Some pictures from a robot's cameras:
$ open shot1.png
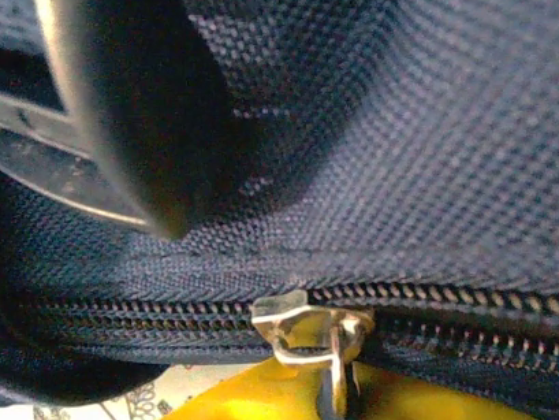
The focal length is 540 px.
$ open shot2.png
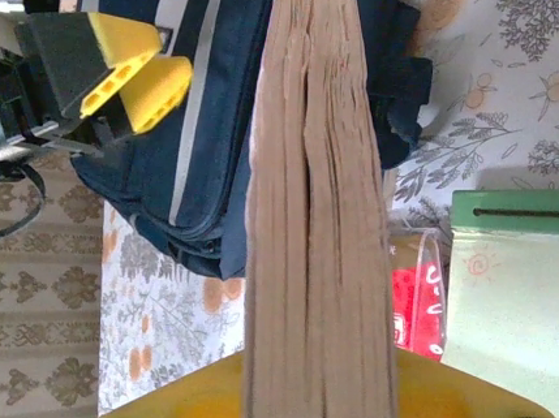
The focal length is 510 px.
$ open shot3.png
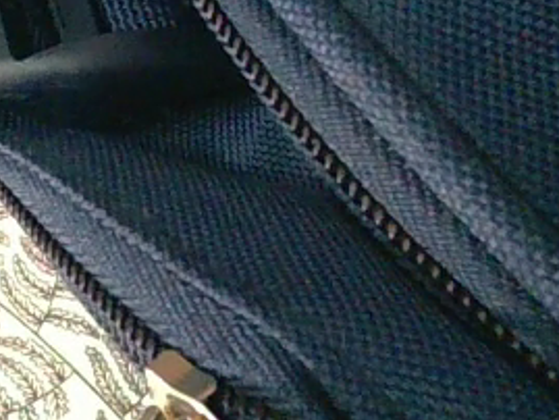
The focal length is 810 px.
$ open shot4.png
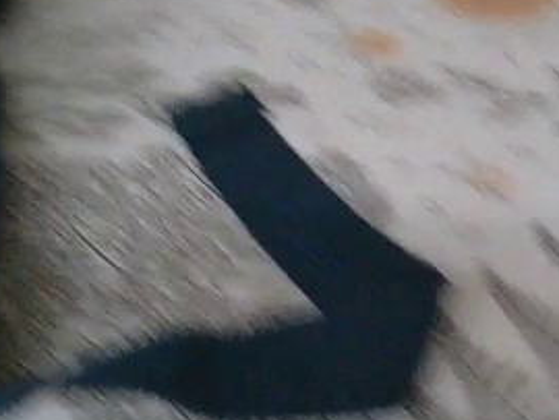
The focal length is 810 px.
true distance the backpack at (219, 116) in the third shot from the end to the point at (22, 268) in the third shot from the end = 60.4 cm
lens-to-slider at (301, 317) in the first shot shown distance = 7.5 cm
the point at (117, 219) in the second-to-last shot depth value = 8.2 cm
